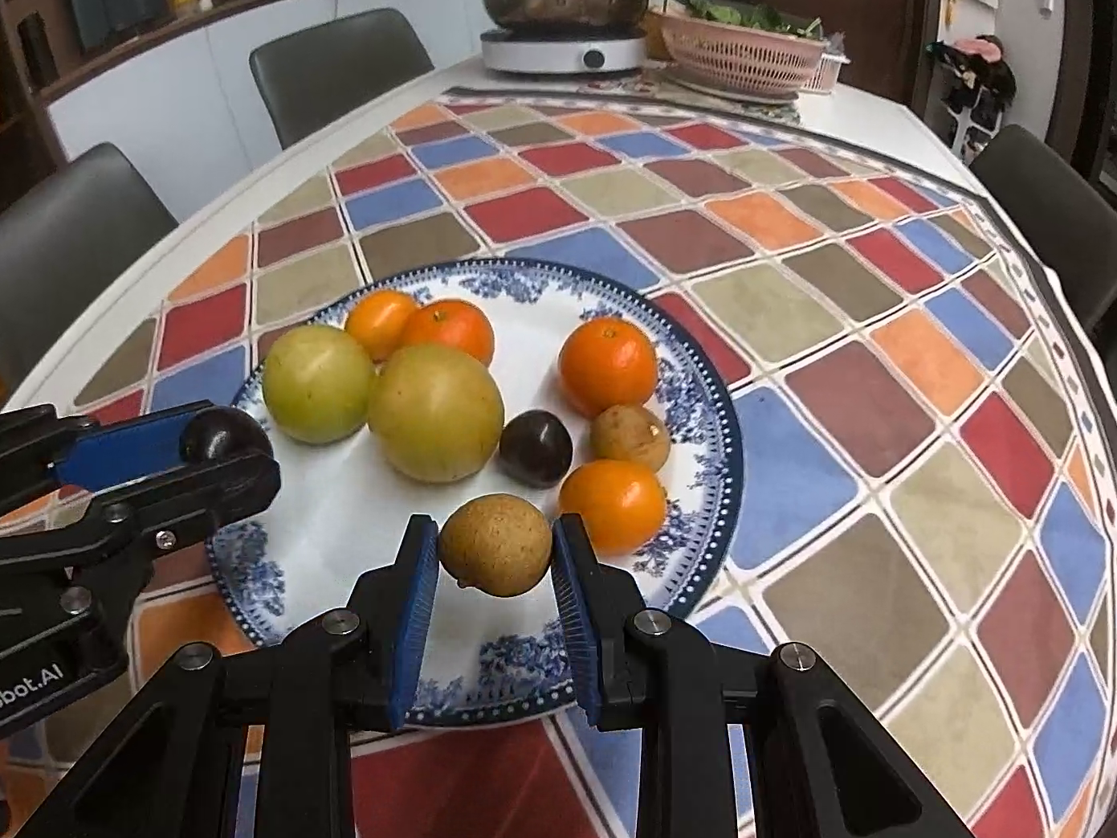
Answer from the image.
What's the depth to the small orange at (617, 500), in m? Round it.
~0.14 m

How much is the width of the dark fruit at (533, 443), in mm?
~26 mm

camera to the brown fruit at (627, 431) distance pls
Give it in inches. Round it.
~6 in

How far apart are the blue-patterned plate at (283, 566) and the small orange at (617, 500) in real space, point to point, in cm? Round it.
~12 cm

